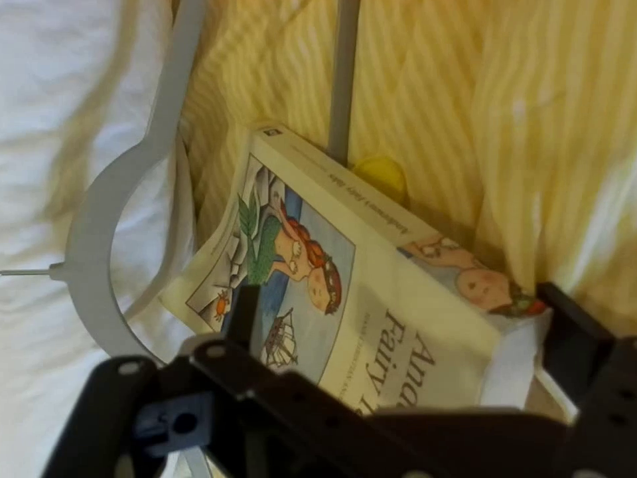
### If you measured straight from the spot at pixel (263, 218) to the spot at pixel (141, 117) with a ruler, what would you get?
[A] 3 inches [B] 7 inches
A

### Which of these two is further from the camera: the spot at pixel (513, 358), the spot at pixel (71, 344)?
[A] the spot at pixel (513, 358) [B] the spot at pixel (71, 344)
B

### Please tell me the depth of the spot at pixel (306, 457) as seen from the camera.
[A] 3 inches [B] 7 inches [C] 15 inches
A

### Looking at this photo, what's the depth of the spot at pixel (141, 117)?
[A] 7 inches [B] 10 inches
B

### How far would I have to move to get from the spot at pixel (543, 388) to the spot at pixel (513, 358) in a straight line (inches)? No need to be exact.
1 inch

